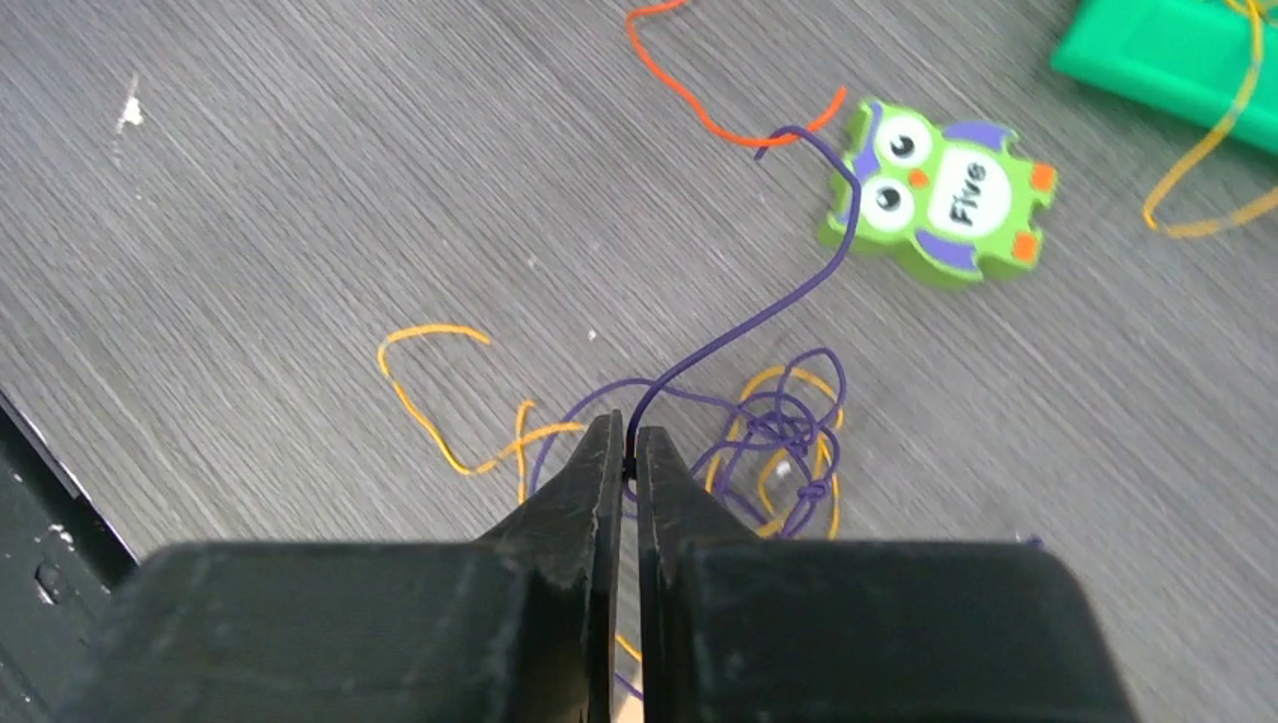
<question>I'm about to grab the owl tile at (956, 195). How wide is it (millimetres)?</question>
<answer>The estimated width of the owl tile at (956, 195) is 57 millimetres.</answer>
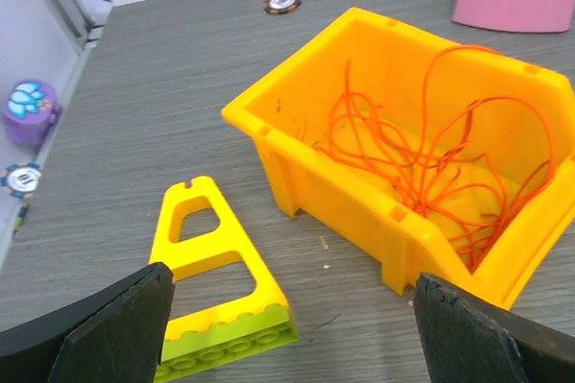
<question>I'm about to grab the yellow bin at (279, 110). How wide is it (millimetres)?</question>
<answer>The estimated width of the yellow bin at (279, 110) is 126 millimetres.</answer>
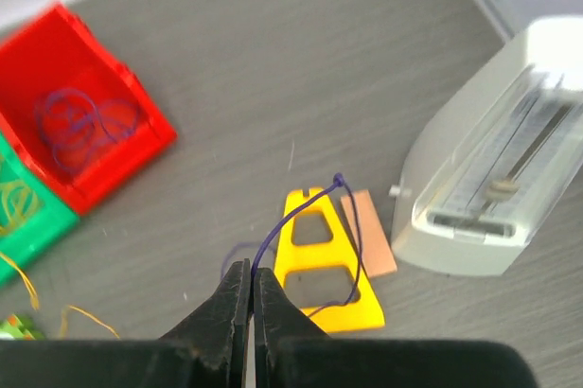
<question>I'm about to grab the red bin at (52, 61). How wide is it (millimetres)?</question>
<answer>The estimated width of the red bin at (52, 61) is 121 millimetres.</answer>
